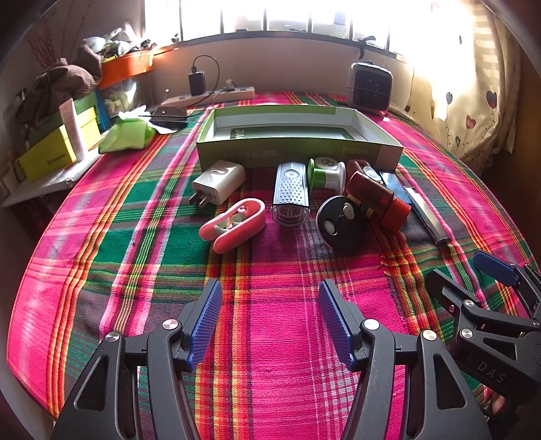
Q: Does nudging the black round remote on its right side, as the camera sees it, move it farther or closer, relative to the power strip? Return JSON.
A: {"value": "closer"}
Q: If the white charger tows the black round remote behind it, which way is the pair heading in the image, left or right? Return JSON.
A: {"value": "left"}
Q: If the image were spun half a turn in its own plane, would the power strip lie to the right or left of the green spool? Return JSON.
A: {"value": "right"}
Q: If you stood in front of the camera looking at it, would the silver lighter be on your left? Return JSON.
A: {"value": "yes"}
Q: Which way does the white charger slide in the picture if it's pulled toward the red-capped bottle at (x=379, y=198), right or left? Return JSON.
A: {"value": "right"}
